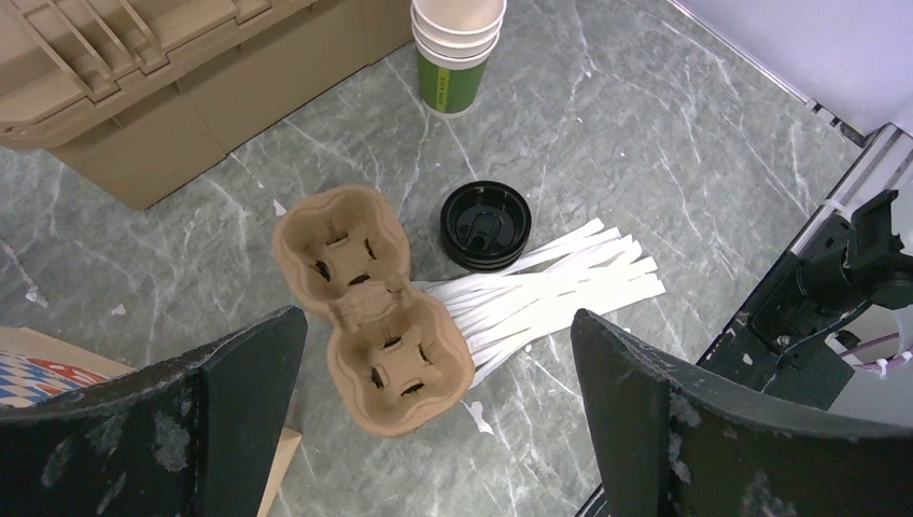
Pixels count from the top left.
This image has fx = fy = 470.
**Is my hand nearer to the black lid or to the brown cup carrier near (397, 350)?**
brown cup carrier

